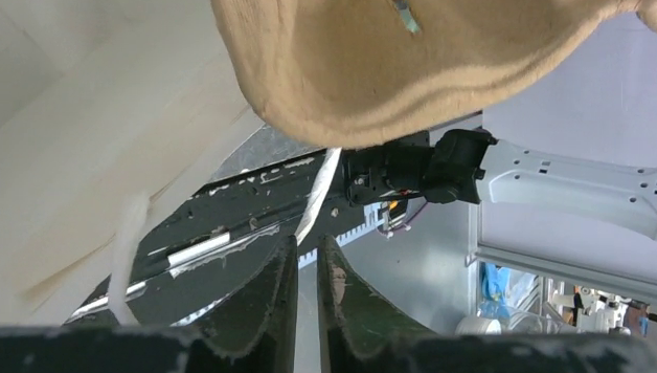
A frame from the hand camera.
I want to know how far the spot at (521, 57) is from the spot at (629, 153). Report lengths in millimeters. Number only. 728
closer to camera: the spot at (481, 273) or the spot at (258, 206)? spot at (258, 206)
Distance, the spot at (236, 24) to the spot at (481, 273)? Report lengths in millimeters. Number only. 955
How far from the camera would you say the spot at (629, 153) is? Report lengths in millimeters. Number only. 724
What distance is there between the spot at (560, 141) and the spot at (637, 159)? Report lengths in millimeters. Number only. 115
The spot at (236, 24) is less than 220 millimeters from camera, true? yes
